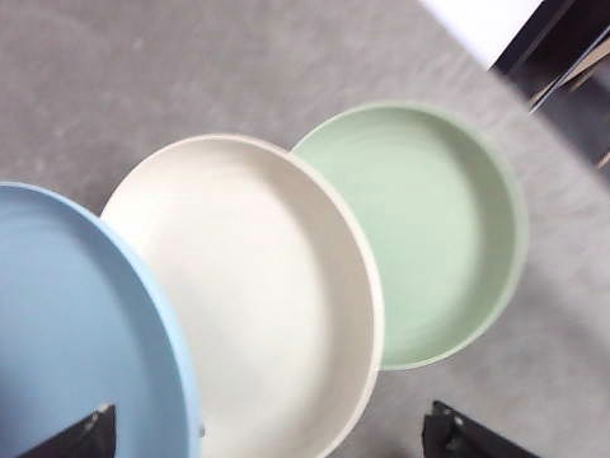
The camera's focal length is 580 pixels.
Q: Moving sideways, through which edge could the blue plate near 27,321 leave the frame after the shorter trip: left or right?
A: left
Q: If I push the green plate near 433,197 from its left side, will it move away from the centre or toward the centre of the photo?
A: away from the centre
